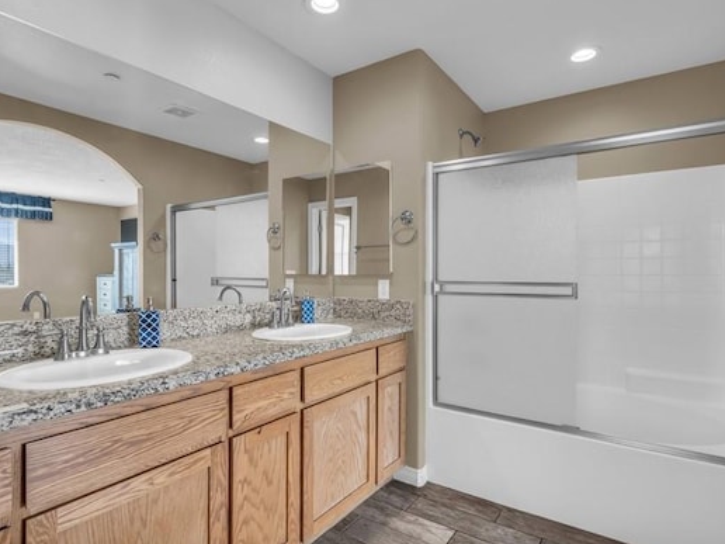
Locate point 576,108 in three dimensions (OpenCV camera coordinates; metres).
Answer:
(1.52, -1.16, 2.88)

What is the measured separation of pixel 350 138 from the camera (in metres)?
2.58

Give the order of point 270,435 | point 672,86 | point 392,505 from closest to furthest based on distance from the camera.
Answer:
1. point 270,435
2. point 392,505
3. point 672,86

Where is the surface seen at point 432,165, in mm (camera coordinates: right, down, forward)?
(407, -625, 2391)

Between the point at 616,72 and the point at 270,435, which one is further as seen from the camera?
the point at 616,72

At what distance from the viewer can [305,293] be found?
2584 mm

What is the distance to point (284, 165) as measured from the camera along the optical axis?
93.3 inches

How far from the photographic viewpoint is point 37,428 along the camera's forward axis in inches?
36.8

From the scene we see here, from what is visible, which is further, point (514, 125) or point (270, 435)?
point (514, 125)

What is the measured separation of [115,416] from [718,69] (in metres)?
3.48

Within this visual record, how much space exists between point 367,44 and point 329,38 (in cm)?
21

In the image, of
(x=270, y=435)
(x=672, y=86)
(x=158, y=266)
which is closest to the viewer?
(x=270, y=435)

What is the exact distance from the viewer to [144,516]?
114 centimetres

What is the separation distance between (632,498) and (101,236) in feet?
8.13

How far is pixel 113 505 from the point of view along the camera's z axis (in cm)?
107

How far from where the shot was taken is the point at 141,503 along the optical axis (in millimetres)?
1132

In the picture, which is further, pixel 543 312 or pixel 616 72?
pixel 616 72

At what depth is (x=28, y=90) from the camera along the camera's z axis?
1.40 meters

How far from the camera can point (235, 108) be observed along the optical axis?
2078mm

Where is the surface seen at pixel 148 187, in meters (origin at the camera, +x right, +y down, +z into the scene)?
(-0.91, -0.36, 1.75)

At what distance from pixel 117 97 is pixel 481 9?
1.71 metres

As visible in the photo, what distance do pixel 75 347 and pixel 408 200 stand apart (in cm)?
172

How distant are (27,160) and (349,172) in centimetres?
159
